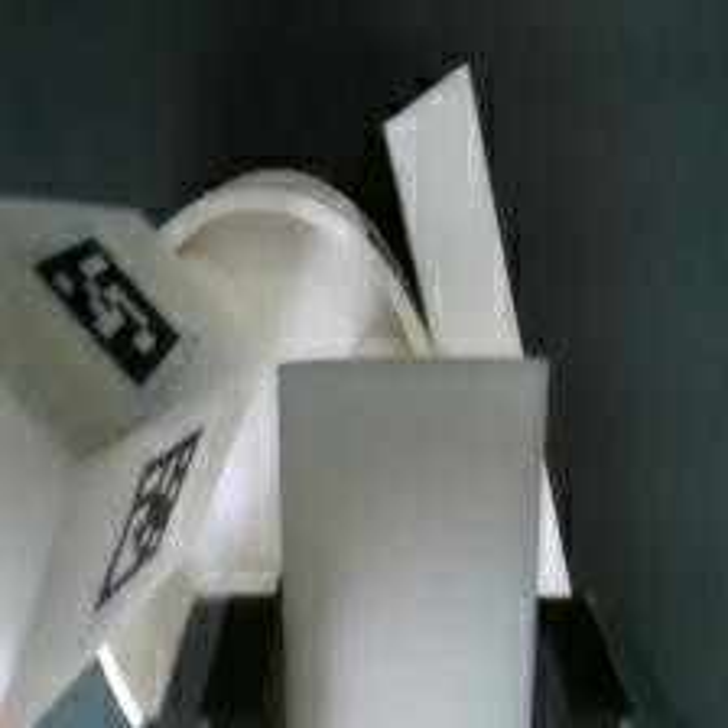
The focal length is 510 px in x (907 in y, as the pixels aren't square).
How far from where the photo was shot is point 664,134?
15.2 centimetres

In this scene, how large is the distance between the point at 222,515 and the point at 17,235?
85 mm

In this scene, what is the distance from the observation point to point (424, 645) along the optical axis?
7.4cm

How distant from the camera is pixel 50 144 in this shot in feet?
0.493

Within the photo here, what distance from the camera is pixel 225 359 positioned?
11.4 cm

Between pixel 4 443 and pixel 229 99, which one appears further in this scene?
pixel 229 99

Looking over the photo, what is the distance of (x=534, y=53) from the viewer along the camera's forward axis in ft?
0.487

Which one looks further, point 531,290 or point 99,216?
point 531,290

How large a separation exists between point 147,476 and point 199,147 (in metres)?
0.078

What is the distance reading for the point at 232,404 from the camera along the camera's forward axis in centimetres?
11.9

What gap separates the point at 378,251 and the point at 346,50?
39 mm

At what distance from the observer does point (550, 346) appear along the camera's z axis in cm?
16.0

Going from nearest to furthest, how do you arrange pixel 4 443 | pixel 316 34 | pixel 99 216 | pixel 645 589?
pixel 4 443 → pixel 99 216 → pixel 316 34 → pixel 645 589

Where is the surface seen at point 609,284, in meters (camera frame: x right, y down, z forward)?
(0.074, -0.013, 0.158)

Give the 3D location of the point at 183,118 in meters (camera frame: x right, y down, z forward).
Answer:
(-0.054, -0.039, 0.150)

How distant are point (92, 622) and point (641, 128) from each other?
0.515ft

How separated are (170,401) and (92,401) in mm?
16

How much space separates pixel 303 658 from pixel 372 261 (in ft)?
0.220

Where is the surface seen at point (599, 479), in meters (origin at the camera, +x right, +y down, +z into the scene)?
(0.075, 0.022, 0.167)

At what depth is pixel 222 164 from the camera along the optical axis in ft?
0.497

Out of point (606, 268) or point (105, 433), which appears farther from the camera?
point (606, 268)

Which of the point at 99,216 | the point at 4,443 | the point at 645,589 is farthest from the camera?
the point at 645,589

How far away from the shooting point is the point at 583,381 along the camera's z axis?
16.2 centimetres
